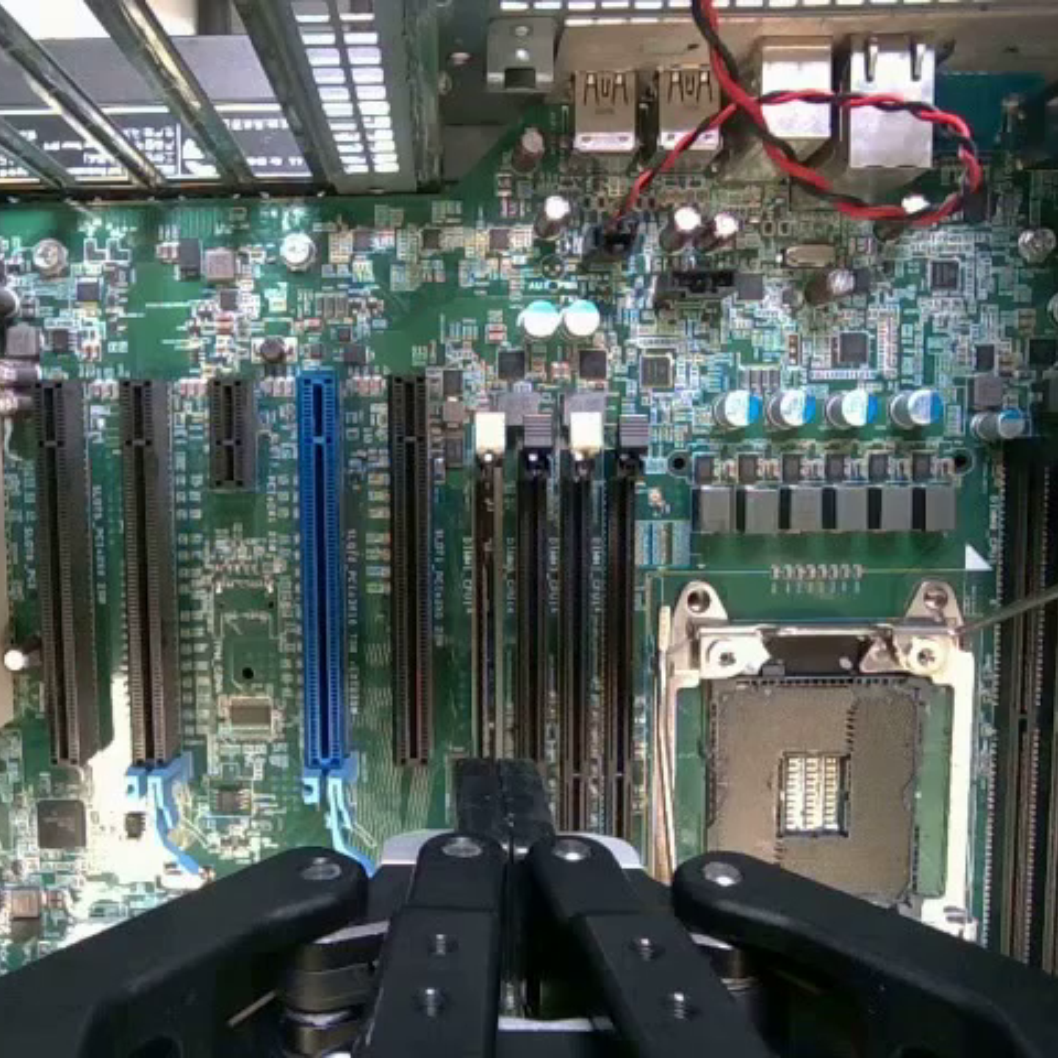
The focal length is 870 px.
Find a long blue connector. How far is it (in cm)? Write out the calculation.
Location: (316, 574)
Edges: (318, 369), (327, 772)
Apparent size = √((327 - 318)² + (772 - 369)²) = 403 px
Actual size ≈ 9.1 cm
Depth = focal length × actual size / apparent size = 870 × 9.1 / 403 = 19.6 cm
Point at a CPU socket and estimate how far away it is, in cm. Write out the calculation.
Location: (812, 772)
Edges: (664, 758), (970, 758)
Apparent size = 970 - 664 = 306 px
Actual size ≈ 7.4 cm
Depth = focal length × actual size / apparent size = 870 × 7.4 / 306 = 21.0 cm
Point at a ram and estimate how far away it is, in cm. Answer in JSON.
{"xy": [578, 640], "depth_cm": 20.2}
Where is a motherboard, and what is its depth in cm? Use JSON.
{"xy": [254, 664], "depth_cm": 20.7}
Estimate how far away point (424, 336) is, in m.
0.201
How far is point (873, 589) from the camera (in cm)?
20.3
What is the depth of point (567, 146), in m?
0.196
